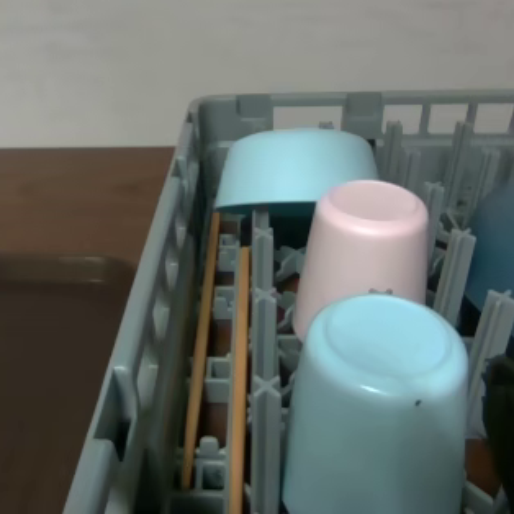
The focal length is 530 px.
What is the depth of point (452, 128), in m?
0.454
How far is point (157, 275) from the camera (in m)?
0.255
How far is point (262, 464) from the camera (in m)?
0.209
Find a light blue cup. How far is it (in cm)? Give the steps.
Location: (374, 400)
Opposite edges: (290, 401), (465, 409)
Span in pixels = sqrt((465 - 290)^2 + (409 - 401)^2) = 175 px
Physical span ≈ 6.0 cm
Depth = focal length * physical span / span in pixels = 530 * 6.0 / 175 = 18.2 cm
